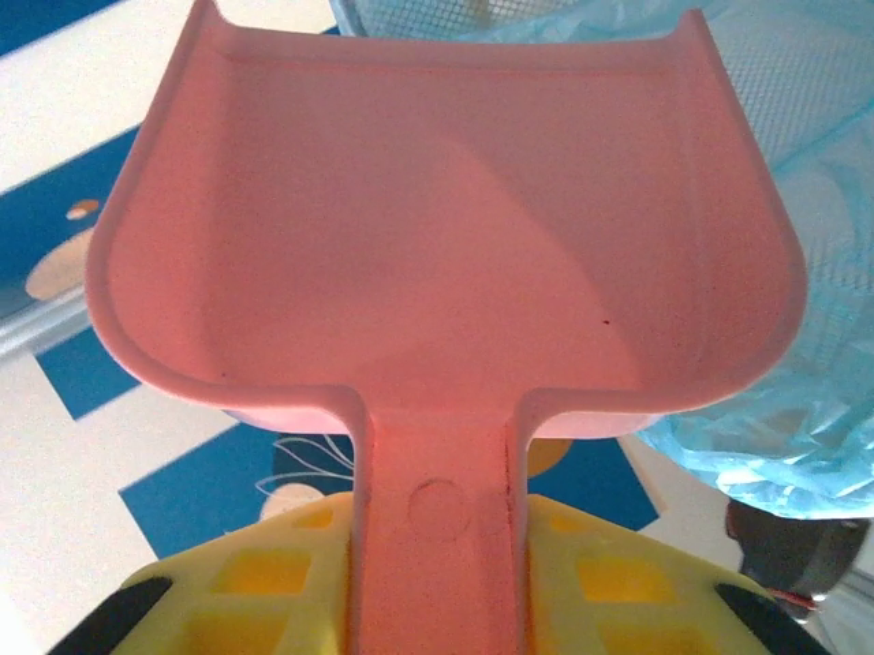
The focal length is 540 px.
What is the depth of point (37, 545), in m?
0.694
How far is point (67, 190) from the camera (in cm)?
46.1
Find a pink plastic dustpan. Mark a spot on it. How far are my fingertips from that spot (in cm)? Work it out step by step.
Where the fingertips would meet: at (442, 519), depth: about 9.4 cm
Pink plastic dustpan: at (447, 253), depth: about 13.7 cm
Ahead = object depth - fingertip depth = 13.7 - 9.4 = 4.3 cm
Right of the fingertips: about 0.2 cm
Down from the fingertips: about -5.3 cm
Total distance = sqrt(ahead^2 + right^2 + down^2) = sqrt(4.3^2 + 0.2^2 + (-5.3)^2) = 6.8 cm
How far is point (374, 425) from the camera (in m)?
0.084
